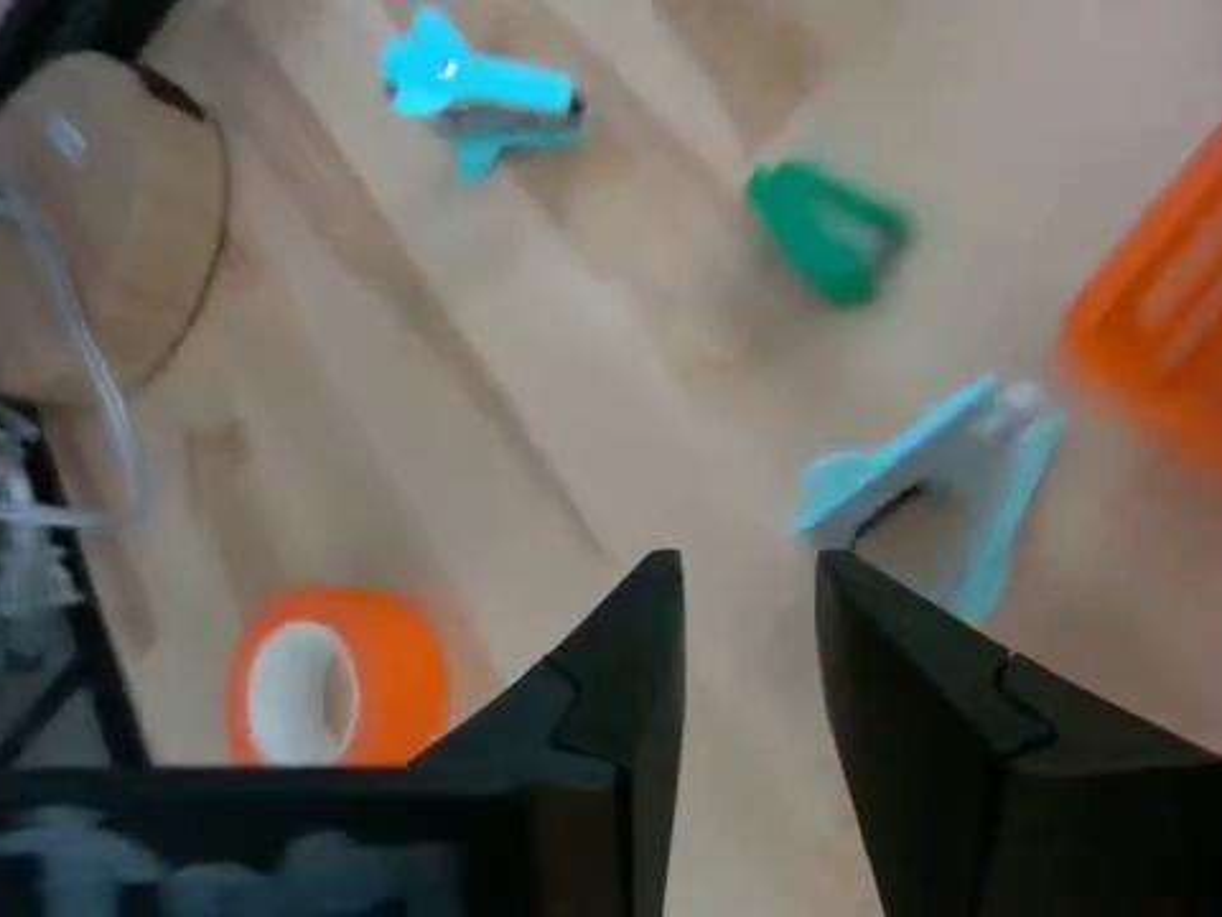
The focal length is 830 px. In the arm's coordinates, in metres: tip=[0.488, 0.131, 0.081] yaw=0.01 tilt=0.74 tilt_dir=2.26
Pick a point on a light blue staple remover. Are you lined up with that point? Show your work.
Light blue staple remover: pixel (948, 485)
Going straight down, the gripper lands at: (926, 605)
Offset right in the picture ≈ 0.007 m
Offset up in the picture ≈ 0.025 m
Picture right, in the arm's axes = (cos(yaw), sin(yaw)) = (cos(0.01), sin(0.01)) = (1.000, 0.010)
Picture up, in the arm's axes = (-sin(yaw), cos(yaw)) = (-0.010, 1.000)
Move = offset right × picture right + offset up × picture up = 0.007 × (1.000, 0.010) + 0.025 × (-0.010, 1.000) = (0.007, 0.025) m
Goal = tip + move = (0.488, 0.131) + (0.007, 0.025) = (0.495, 0.156) m
Length of the move = √(0.007² + 0.025²) = 0.026 m
Lined up (within 0.02 m)? 0.026 ≥ 0.02, so no
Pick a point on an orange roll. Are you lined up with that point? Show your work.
Orange roll: pixel (327, 676)
Going straight down, the gripper lands at: (926, 605)
Offset right in the picture ≈ -0.170 m
Offset up in the picture ≈ -0.020 m
Picture right, in the arm's axes = (cos(yaw), sin(yaw)) = (cos(0.01), sin(0.01)) = (1.000, 0.010)
Picture up, in the arm's axes = (-sin(yaw), cos(yaw)) = (-0.010, 1.000)
Move = offset right × picture right + offset up × picture up = -0.170 × (1.000, 0.010) + (-0.020) × (-0.010, 1.000) = (-0.170, -0.022) m
Goal = tip + move = (0.488, 0.131) + (-0.170, -0.022) = (0.318, 0.109) m
Length of the move = √((-0.170)² + (-0.022)²) = 0.171 m
Lined up (within 0.02 m)? 0.171 ≥ 0.02, so no
